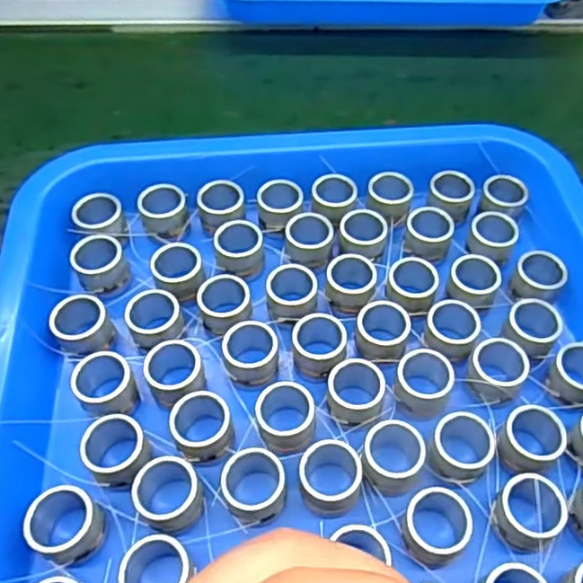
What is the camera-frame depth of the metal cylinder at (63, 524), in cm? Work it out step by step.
Opposite edges: (22, 525), (105, 524)
Physical span across the view: about 3.2 cm
Apparent span = sqrt((105 - 22)^2 + (525 - 524)^2) = 83 px
Focal length: about 620 px
Depth = focal length * physical span / apparent span = 620 * 3.2 / 83 = 23.9 cm
